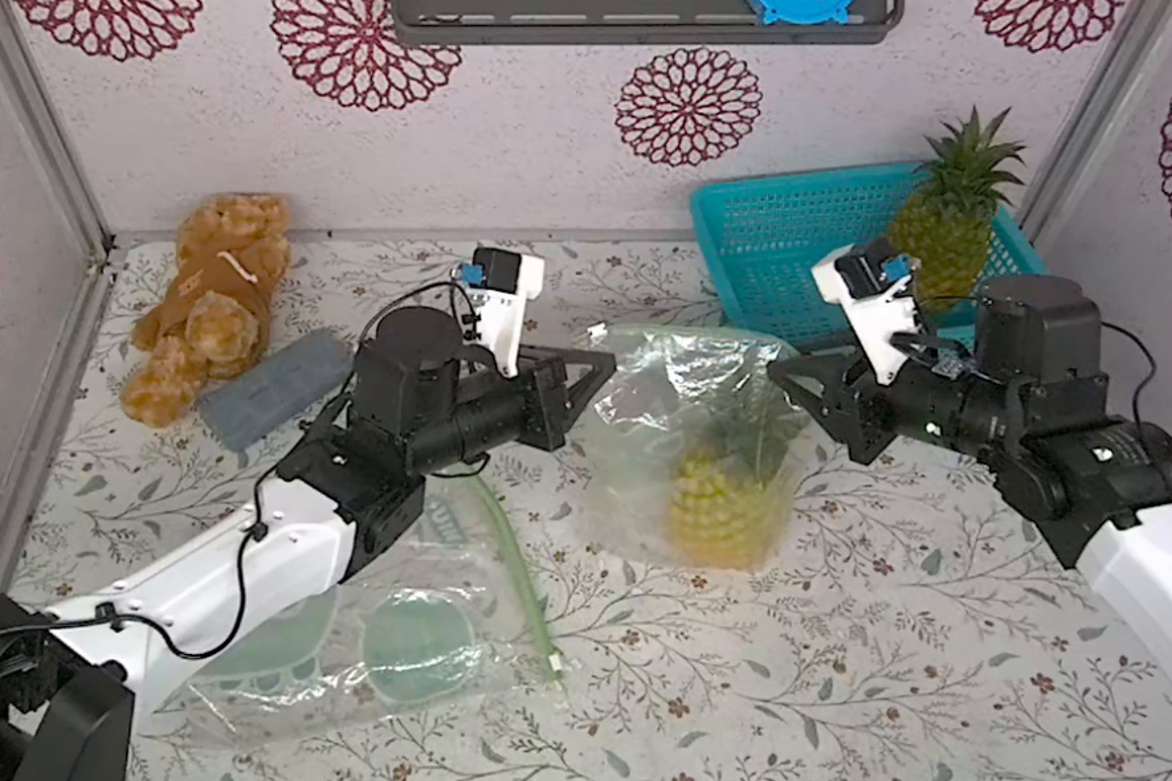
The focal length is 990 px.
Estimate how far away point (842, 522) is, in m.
0.991
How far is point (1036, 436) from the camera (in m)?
0.579
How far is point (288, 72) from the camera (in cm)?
109.3
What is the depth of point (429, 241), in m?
1.240
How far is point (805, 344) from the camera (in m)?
0.744
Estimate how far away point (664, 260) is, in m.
1.227
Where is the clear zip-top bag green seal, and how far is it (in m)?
(461, 612), 0.918 m
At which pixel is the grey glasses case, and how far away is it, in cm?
(252, 404), 103.8 cm
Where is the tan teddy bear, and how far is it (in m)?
(207, 326), 0.946 m
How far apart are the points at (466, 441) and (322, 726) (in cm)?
34.9
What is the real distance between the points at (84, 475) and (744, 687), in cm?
68.9
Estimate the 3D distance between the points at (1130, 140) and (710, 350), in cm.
67.2
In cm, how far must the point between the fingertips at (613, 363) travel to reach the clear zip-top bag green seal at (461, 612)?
30.1
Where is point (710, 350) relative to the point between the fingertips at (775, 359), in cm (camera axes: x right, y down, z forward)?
-4.8, -0.7, 0.7
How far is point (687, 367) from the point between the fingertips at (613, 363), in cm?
5.8
